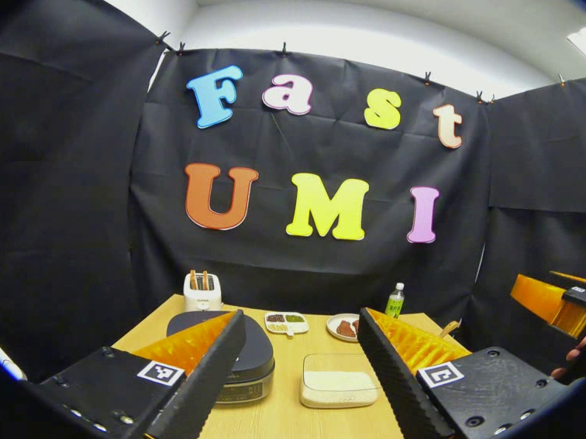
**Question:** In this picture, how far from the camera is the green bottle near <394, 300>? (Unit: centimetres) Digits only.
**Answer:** 80.7

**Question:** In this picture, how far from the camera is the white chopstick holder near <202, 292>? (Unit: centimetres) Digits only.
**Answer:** 67.9

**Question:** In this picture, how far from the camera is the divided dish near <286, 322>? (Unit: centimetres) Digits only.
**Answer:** 80.6

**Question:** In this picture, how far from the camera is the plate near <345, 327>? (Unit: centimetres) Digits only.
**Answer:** 79.7

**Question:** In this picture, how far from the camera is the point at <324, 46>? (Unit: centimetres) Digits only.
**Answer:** 100.0

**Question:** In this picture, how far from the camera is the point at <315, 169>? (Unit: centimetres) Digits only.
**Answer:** 99.6

